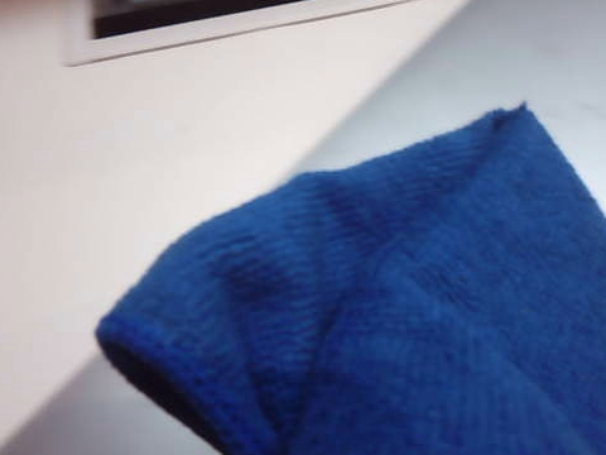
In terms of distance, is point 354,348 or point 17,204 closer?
point 354,348

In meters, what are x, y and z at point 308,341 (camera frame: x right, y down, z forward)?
(0.001, 0.022, 0.111)

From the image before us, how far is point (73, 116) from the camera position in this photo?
0.877ft

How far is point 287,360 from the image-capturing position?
10.9 cm

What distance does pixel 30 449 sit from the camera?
6.62 inches

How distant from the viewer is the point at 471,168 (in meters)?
0.14

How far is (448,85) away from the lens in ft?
0.74

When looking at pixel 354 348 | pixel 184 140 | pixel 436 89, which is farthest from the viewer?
pixel 184 140

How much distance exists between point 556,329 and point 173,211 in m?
0.16

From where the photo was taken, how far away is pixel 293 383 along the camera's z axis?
10.7 cm

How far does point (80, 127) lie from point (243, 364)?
19.3 cm

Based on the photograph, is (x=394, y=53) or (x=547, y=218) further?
(x=394, y=53)

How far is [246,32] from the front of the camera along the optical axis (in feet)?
0.94

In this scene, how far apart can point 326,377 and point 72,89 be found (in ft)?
0.74

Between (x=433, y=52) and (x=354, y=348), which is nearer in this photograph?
(x=354, y=348)

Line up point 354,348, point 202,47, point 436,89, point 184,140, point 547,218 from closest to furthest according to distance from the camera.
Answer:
1. point 354,348
2. point 547,218
3. point 436,89
4. point 184,140
5. point 202,47

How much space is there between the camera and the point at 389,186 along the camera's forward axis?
13.0cm

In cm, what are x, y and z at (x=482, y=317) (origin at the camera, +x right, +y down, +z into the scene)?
(3.8, 1.9, 11.8)

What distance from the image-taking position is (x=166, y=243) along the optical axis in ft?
0.74

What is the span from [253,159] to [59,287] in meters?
0.09

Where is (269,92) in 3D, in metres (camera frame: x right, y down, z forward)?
(-0.015, -0.061, 0.264)

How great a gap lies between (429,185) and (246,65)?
166mm
